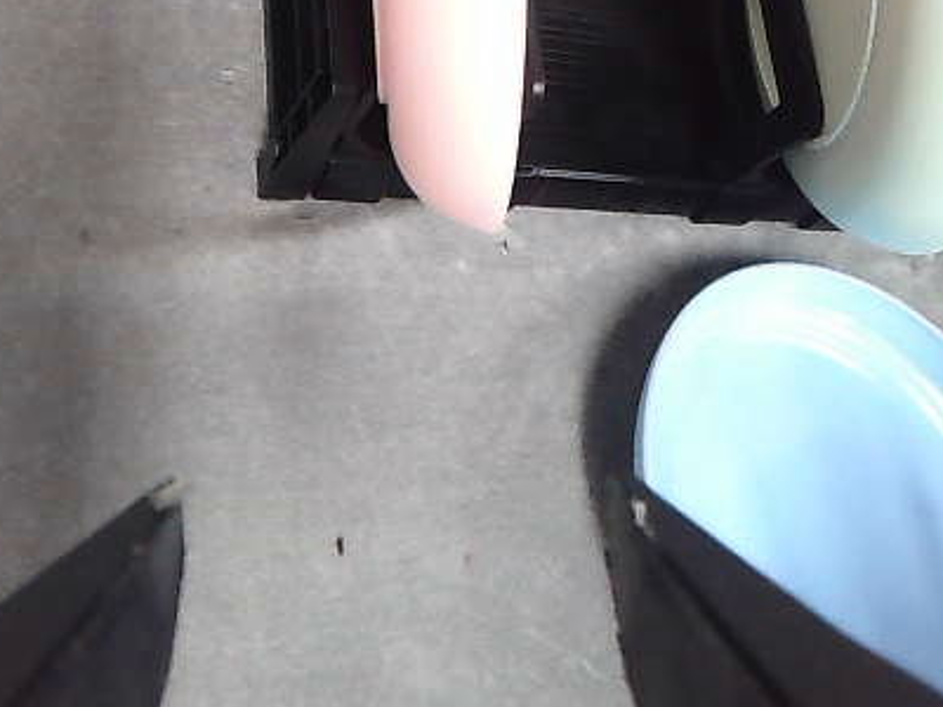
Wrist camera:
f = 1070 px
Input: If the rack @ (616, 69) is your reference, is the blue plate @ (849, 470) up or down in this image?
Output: Down.
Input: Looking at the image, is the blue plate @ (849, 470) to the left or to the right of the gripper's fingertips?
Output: Right.
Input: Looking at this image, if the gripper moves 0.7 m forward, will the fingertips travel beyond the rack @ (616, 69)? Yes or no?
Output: Yes.
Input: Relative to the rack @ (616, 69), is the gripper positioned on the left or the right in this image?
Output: Left.
